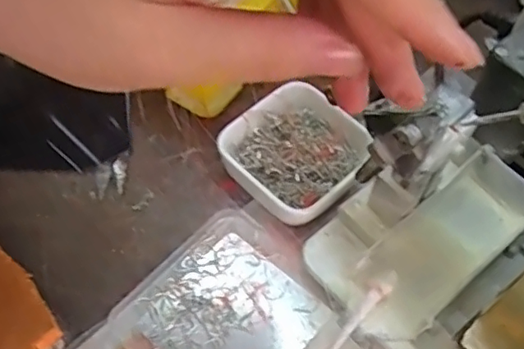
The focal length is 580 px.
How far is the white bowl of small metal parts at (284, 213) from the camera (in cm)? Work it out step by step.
Endpoints: (251, 106), (342, 196)
Actual size ~ 8.4 cm
Size in the image = sqrt((342 - 251)**2 + (196 - 106)**2) = 128 px
Depth = focal length * actual size / size in the image = 580 * 8.4 / 128 = 38.1 cm
